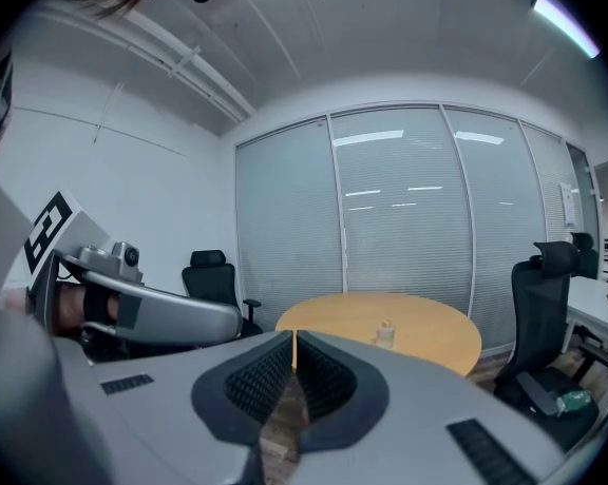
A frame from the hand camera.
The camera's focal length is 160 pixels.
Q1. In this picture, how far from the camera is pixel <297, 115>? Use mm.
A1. 1375 mm

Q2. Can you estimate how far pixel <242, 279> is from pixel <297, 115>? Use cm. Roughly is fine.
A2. 179 cm

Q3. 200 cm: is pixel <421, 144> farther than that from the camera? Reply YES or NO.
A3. NO

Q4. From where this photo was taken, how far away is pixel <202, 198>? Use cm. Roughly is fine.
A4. 144 cm

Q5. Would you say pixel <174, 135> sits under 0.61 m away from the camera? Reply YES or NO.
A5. NO

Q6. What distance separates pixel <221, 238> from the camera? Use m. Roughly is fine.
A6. 1.63 m

